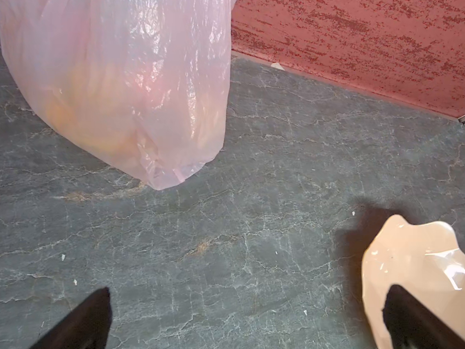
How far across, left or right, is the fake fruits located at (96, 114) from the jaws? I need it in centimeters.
Left by 15.4cm
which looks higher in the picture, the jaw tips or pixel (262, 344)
The jaw tips
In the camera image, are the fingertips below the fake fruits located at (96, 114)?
Yes
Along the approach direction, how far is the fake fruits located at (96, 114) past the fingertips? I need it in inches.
~8.3in
